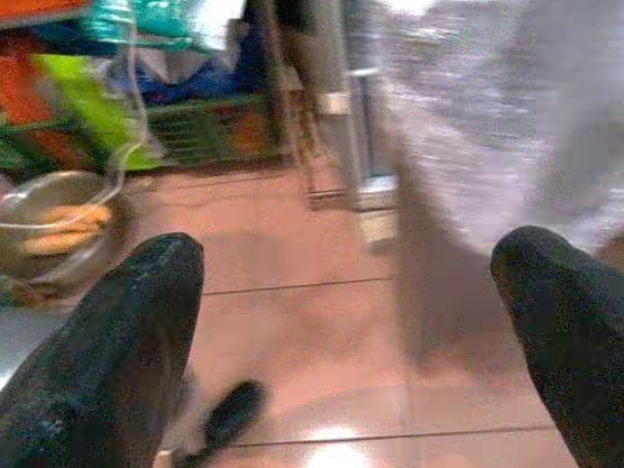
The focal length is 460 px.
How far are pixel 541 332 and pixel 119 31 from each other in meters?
0.80

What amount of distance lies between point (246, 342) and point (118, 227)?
15.92 inches

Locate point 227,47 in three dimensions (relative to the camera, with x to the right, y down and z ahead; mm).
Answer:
(-134, -295, 703)

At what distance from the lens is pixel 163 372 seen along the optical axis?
3.08 inches

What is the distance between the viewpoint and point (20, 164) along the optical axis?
1.03m

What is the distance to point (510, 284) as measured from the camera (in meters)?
0.10

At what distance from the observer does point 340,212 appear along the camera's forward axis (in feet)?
3.42

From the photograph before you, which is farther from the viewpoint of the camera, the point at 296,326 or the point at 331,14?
the point at 296,326

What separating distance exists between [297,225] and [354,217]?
0.13 metres

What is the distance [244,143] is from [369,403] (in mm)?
602

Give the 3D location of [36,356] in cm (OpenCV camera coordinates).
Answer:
(-3.9, 1.7, 6.4)

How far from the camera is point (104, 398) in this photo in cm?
6.1

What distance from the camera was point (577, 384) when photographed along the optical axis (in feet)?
0.24

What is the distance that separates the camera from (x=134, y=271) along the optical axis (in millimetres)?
79

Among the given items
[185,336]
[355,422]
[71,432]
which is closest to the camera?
[71,432]

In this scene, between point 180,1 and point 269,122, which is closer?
point 180,1

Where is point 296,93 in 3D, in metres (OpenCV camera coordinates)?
(-0.032, -0.289, 0.917)

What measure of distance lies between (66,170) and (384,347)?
82.6 cm

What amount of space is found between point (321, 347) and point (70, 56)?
72.9 centimetres

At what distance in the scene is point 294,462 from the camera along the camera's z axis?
0.82 meters

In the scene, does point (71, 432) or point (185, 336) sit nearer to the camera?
point (71, 432)

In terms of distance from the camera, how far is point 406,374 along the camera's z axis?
848mm

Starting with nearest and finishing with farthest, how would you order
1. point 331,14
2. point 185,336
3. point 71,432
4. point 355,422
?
point 71,432, point 185,336, point 331,14, point 355,422
